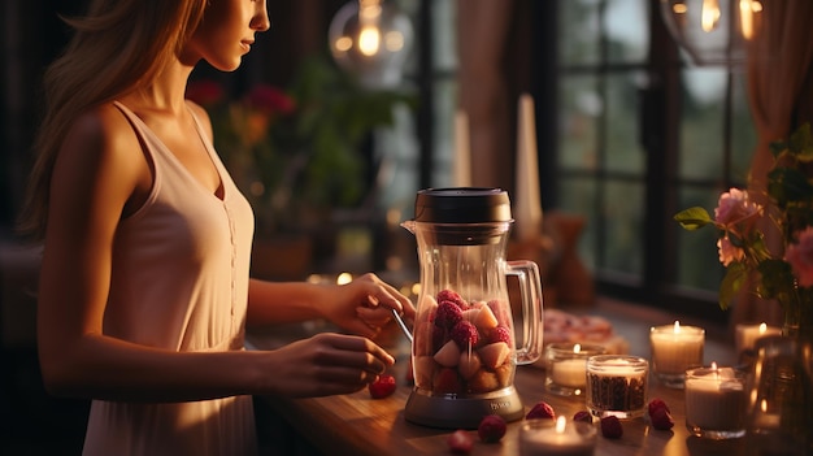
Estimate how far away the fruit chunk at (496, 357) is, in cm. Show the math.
Edges: (481, 360), (510, 348)
True span ~ 4.7 cm
Span in pixels = sqrt((510 - 481)**2 + (360 - 348)**2) = 31 px
Focal length ~ 1100 px
Distance = focal length * true span / span in pixels = 1100 * 4.7 / 31 = 166.8 cm
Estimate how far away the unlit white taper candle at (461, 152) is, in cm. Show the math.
Edges: (462, 109), (462, 186)
True span ~ 23.3 cm
Span in pixels = 186 - 109 = 77 px
Distance = focal length * true span / span in pixels = 1100 * 23.3 / 77 = 332.9 cm
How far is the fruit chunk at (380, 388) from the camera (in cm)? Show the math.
Edges: (368, 387), (396, 387)
True span ~ 4.8 cm
Span in pixels = 396 - 368 = 28 px
Distance = focal length * true span / span in pixels = 1100 * 4.8 / 28 = 188.6 cm
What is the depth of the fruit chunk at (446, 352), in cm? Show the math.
Edges: (437, 362), (456, 343)
True span ~ 4.1 cm
Span in pixels = sqrt((456 - 437)**2 + (362 - 343)**2) = 27 px
Distance = focal length * true span / span in pixels = 1100 * 4.1 / 27 = 167.0 cm
